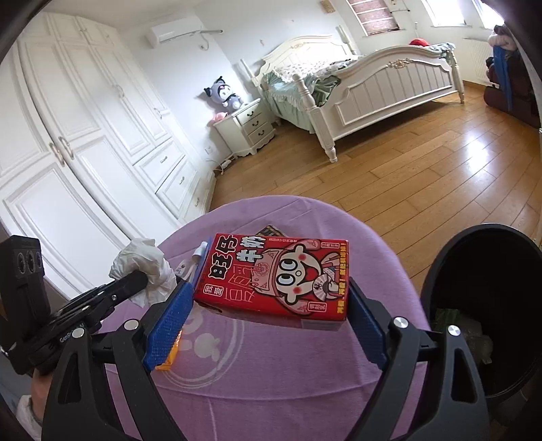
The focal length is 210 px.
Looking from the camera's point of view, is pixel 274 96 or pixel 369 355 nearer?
pixel 369 355

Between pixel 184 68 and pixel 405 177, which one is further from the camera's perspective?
pixel 184 68

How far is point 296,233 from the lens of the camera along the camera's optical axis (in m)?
0.256

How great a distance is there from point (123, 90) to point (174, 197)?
3.505ft

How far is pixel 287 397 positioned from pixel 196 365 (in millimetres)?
116

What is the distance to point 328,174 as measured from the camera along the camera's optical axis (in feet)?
4.506

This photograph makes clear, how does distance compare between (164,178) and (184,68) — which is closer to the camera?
(164,178)

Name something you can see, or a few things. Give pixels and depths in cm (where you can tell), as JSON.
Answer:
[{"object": "black trash bin", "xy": [487, 305]}, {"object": "red milk carton", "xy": [274, 276], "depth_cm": 11.1}]

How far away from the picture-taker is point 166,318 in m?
0.080

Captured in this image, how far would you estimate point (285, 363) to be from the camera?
15.1 centimetres

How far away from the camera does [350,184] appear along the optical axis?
1.174 metres

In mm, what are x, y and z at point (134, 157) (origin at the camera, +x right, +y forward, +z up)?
(-832, 1086, 443)

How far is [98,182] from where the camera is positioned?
28.60 inches

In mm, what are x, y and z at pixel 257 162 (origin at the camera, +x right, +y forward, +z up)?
(-88, 2261, 723)

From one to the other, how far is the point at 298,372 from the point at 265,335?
0.053 m

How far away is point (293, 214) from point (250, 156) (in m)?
2.436

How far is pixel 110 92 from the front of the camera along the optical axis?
952mm

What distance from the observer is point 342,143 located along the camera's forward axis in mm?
1609
